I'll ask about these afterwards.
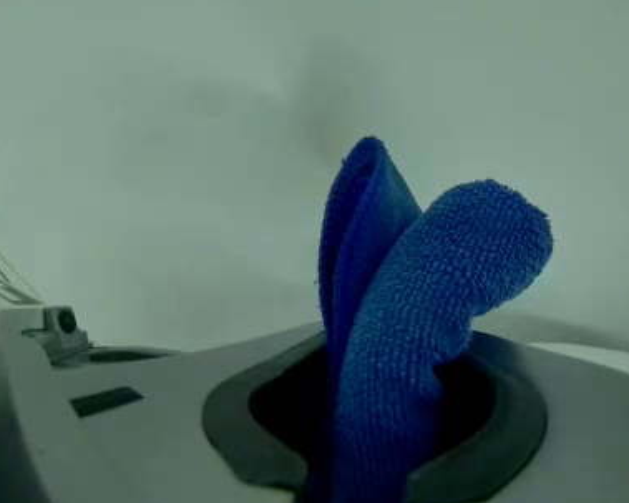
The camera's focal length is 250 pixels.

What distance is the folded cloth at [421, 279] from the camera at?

2.5 inches

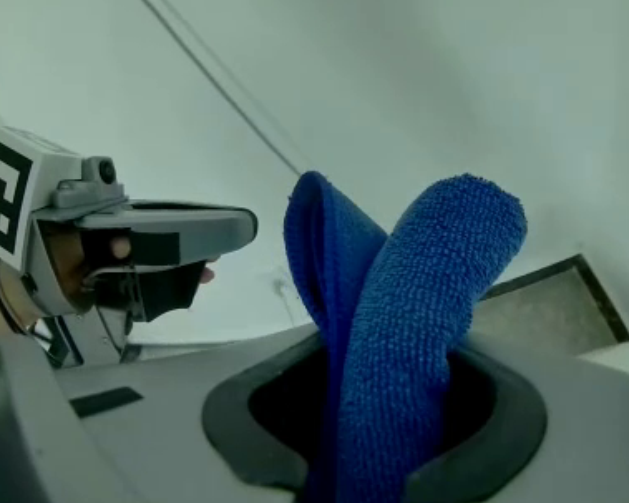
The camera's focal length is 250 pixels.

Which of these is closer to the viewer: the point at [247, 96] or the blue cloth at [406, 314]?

the blue cloth at [406, 314]

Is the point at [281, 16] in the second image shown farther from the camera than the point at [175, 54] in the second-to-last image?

nope

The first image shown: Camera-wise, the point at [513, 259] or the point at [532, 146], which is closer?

the point at [513, 259]

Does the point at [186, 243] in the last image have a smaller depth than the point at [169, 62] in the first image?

yep

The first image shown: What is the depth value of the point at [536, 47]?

4.3 inches

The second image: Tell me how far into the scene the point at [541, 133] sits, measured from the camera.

12.8 inches

